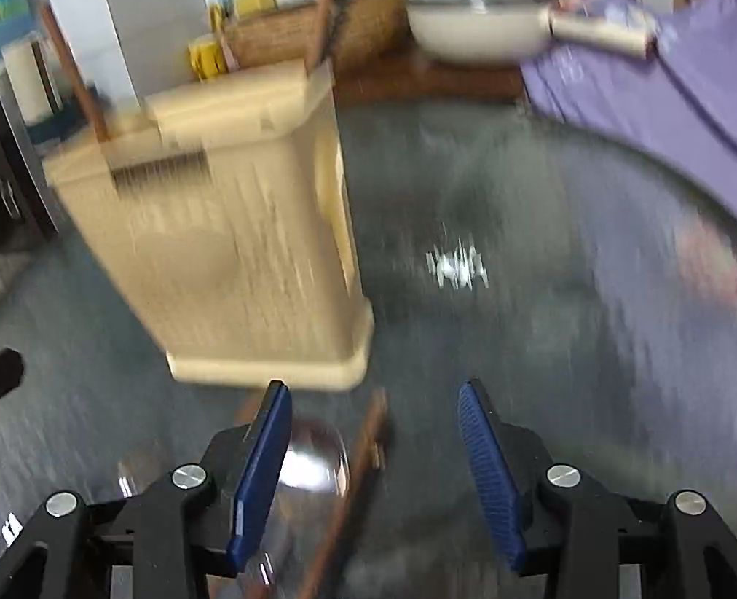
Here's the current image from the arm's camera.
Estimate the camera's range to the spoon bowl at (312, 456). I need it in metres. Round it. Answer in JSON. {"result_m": 0.20}
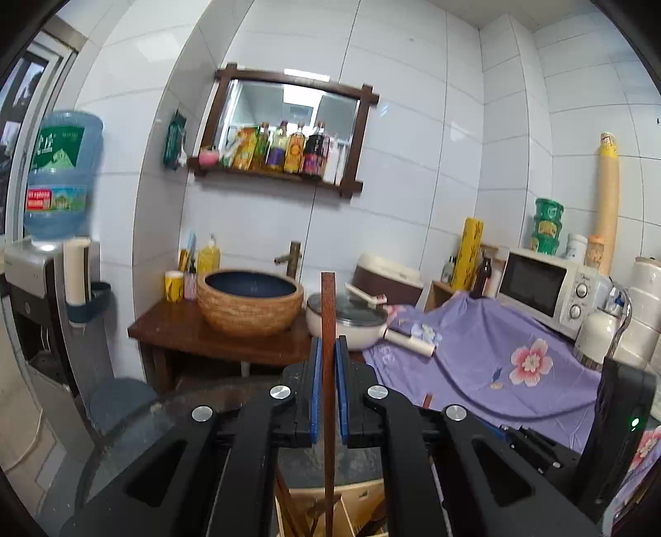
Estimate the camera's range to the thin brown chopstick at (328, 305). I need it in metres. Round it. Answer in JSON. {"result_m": 0.11}
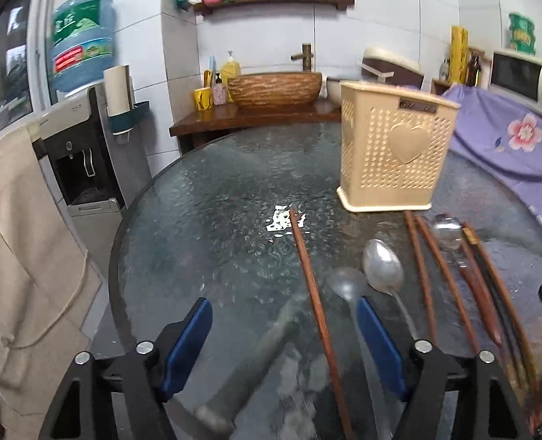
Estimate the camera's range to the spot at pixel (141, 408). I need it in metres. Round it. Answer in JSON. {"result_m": 0.04}
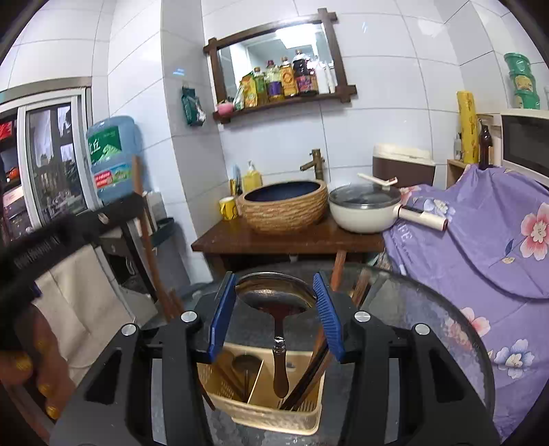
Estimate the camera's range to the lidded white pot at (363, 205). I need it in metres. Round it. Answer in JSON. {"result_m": 0.65}
